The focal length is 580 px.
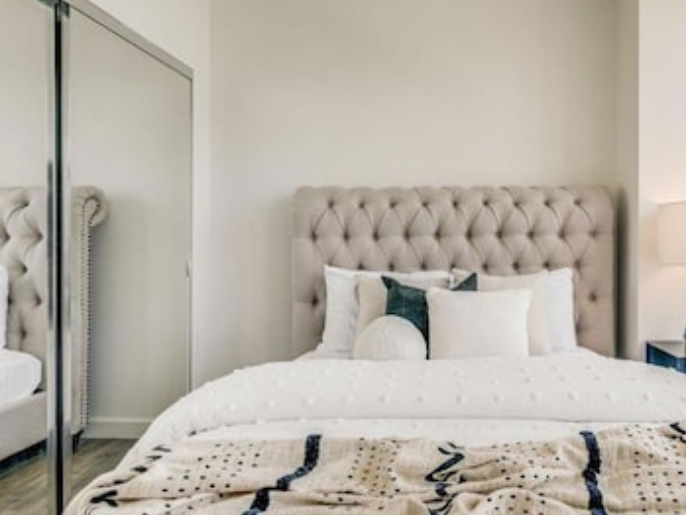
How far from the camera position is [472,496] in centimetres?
118

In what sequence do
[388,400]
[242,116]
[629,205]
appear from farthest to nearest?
[242,116]
[629,205]
[388,400]

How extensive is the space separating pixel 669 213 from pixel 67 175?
2.45m

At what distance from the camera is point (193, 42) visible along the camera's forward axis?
325 cm

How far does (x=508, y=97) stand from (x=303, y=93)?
114 cm

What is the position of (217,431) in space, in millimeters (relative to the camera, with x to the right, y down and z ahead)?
(-353, 515, 1830)

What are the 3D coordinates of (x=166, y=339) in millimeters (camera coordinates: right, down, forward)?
(-818, 391, 3018)

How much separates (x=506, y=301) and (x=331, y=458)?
1226 millimetres

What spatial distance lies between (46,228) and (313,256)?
1.26 metres

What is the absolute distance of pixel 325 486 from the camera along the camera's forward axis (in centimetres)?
129

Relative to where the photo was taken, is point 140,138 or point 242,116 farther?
point 242,116

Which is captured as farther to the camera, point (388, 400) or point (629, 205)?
point (629, 205)

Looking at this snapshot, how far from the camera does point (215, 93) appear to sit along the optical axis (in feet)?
11.3

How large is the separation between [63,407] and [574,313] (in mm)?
2246

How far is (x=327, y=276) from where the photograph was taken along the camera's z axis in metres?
2.94

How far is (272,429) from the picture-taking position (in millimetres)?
1780

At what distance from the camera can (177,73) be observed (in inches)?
123

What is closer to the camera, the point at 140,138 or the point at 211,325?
the point at 140,138

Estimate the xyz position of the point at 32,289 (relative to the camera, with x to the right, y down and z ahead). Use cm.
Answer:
(-99, 10, 213)

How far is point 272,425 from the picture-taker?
1823 mm

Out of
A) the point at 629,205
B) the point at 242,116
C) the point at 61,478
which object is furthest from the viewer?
the point at 242,116

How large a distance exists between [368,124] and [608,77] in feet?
4.46

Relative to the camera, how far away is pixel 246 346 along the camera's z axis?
11.2 feet
